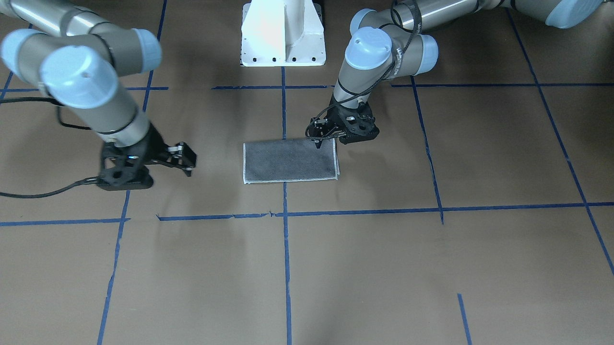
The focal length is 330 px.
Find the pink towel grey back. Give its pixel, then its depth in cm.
(302, 159), 89.0 cm
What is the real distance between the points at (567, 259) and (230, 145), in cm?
90.5
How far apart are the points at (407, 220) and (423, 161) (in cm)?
18.2
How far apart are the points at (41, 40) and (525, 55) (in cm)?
127.5
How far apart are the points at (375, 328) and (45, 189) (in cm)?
87.9
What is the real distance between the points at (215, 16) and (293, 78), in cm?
36.6
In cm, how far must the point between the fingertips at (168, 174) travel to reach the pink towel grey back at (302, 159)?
34.0
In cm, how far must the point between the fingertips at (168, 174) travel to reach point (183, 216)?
15.5
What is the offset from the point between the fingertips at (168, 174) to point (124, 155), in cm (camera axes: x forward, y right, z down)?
-17.4, 0.3, -2.9
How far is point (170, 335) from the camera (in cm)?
71.6
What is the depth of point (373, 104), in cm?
98.5
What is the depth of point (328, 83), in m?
1.01
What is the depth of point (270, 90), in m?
0.99
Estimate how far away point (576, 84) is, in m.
1.06
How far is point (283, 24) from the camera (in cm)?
95.0
